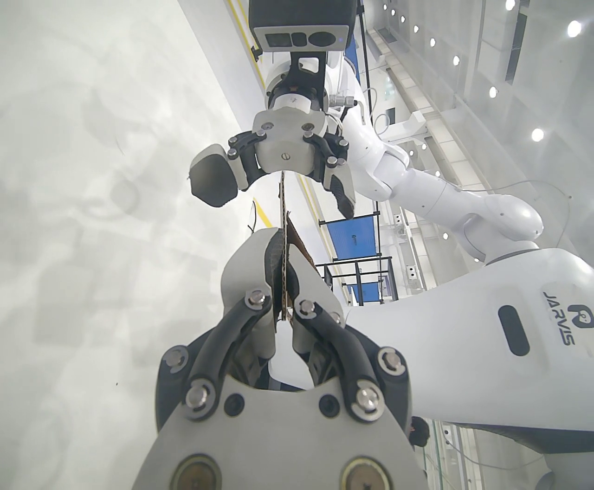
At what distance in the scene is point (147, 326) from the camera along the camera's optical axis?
264mm

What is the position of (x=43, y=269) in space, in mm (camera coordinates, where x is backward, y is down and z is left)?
(-174, 17, 204)

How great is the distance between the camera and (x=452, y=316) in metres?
0.355

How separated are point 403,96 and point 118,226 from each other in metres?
6.958

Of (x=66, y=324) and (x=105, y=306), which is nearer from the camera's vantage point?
(x=66, y=324)

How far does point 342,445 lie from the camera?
4.9cm

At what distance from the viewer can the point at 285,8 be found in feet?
0.410

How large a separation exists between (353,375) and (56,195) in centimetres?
27.5

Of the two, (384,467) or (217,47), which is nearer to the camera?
(384,467)

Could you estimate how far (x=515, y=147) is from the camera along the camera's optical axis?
11.174 feet

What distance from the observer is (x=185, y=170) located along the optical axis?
360 mm

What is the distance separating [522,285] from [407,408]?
38.7 centimetres

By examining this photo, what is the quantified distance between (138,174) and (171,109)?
0.472 feet

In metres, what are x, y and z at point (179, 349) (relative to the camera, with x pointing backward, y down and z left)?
(-0.074, 0.034, 0.035)

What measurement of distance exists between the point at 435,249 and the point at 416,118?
119.91 inches

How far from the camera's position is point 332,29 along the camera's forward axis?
129mm

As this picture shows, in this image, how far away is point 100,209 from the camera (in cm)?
22.7

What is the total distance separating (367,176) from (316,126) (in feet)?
0.907

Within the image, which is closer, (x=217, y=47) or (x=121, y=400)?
(x=121, y=400)

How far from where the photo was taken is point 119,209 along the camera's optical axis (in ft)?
0.813

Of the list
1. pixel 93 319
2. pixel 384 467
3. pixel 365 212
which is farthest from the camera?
pixel 365 212

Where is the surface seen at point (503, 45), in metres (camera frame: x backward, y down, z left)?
(-2.987, -3.201, -3.444)

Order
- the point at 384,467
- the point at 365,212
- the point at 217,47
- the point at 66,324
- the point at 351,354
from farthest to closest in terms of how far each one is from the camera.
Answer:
the point at 365,212
the point at 217,47
the point at 66,324
the point at 351,354
the point at 384,467
